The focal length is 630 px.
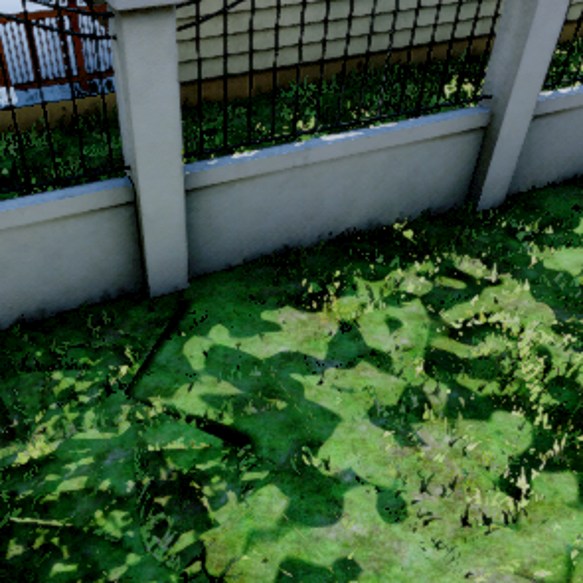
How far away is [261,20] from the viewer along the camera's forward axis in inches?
317

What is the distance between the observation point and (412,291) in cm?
548

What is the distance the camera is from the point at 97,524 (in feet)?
11.7

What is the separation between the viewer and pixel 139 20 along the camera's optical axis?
153 inches

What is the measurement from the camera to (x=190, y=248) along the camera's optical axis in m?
5.25

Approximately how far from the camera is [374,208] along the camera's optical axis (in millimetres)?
6030

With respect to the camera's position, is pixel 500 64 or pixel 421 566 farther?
pixel 500 64

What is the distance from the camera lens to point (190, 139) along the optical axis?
7.22 metres

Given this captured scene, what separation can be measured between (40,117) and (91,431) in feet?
15.2

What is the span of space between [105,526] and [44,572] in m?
0.41

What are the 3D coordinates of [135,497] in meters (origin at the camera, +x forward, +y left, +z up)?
(3.74, 0.97, -1.26)

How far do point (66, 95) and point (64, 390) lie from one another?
4.50 metres

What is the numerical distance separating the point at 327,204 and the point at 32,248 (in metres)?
2.55

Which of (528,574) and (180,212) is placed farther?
(180,212)

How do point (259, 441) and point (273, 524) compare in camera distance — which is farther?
point (259, 441)

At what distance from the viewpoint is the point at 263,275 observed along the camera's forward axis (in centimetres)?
552

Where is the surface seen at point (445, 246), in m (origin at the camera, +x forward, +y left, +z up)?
(5.99, -1.37, 0.40)

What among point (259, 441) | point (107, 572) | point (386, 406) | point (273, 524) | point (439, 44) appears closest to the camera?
point (107, 572)

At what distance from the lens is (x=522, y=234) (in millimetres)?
6211

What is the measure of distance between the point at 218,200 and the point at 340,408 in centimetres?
194

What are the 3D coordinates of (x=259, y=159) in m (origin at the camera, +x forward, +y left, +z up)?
(5.05, 0.28, 1.04)

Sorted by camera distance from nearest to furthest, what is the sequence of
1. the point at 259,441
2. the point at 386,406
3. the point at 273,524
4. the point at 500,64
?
the point at 273,524 < the point at 259,441 < the point at 386,406 < the point at 500,64

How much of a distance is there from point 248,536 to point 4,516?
1377 mm
